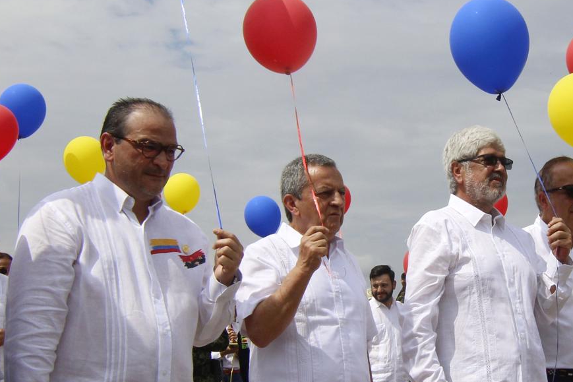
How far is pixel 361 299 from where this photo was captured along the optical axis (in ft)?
14.0

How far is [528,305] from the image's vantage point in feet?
14.2

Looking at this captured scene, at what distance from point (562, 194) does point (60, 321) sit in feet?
8.60

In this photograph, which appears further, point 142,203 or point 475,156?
point 475,156

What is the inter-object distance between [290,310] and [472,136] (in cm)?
137

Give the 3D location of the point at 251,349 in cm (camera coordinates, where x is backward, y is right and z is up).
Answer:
(-429, -15, -69)

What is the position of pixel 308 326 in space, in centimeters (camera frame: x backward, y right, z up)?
(-405, 9, -56)

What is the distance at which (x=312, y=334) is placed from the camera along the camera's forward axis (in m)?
4.04

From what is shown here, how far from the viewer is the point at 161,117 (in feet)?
11.8

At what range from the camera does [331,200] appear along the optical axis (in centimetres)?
432

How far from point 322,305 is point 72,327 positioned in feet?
3.82

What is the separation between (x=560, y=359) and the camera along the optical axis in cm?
452

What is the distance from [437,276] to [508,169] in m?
0.65

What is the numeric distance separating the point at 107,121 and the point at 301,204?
1036mm

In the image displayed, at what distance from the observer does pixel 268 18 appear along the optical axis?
15.7 ft

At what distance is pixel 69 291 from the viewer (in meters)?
3.30

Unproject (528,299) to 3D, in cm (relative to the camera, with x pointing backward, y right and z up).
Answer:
(-433, 108, -49)

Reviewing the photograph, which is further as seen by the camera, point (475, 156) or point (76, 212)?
point (475, 156)

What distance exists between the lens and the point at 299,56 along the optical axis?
4.90 meters

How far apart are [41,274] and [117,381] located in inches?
16.8

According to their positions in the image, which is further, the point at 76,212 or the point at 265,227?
the point at 265,227

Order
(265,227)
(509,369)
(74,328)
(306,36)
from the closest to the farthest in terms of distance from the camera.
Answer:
(74,328) → (509,369) → (306,36) → (265,227)

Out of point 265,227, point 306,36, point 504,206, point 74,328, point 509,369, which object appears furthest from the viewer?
point 265,227
